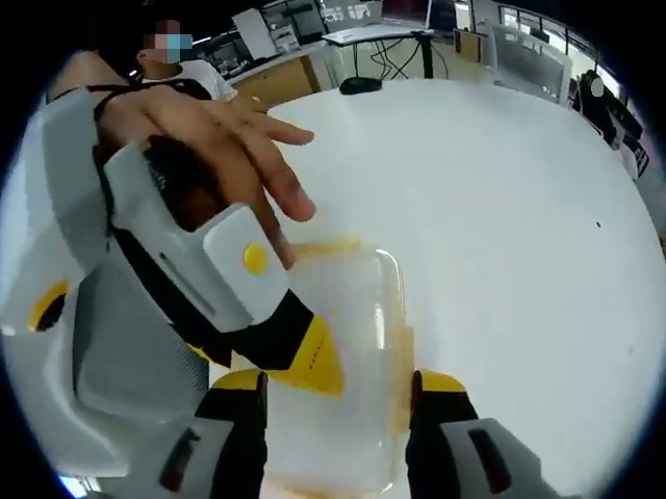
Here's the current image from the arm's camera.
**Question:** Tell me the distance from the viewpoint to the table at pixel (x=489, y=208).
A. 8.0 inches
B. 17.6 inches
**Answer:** A.

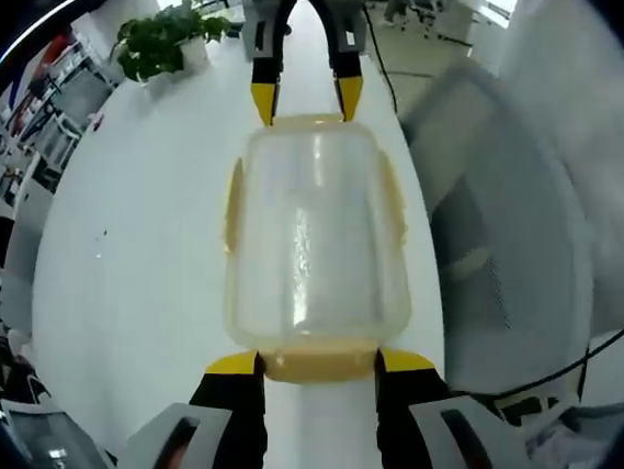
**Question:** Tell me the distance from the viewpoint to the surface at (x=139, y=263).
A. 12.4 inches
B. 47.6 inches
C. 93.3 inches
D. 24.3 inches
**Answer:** A.

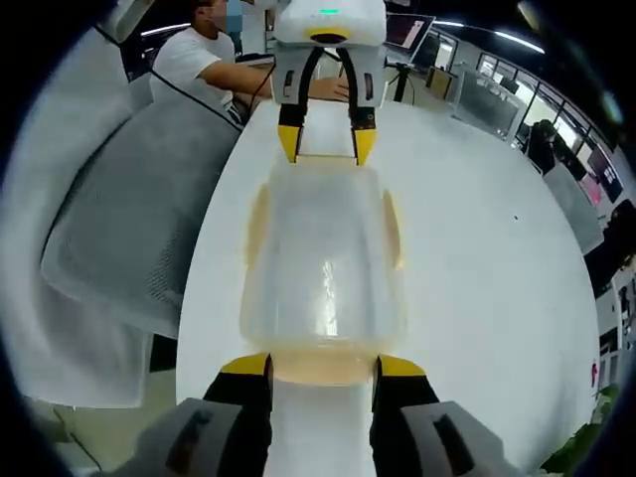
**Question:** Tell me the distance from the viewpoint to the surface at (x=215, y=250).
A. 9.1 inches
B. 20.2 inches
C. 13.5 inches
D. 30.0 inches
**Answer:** A.

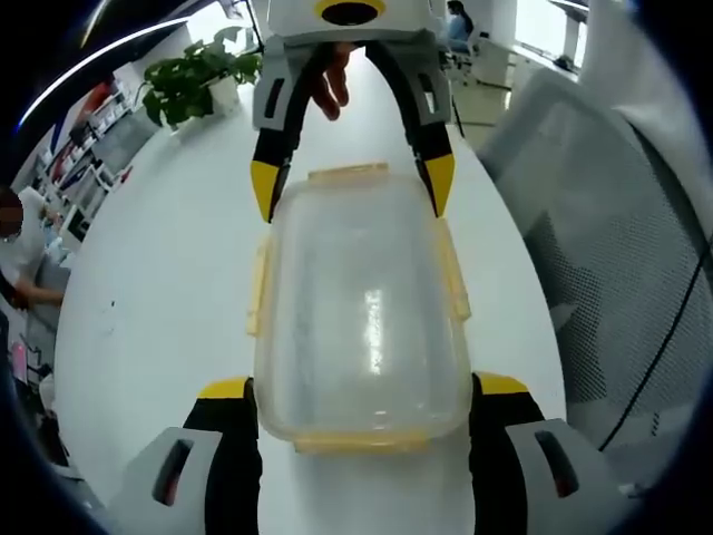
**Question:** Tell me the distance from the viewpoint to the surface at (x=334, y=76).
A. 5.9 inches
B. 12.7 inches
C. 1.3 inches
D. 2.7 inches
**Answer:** A.

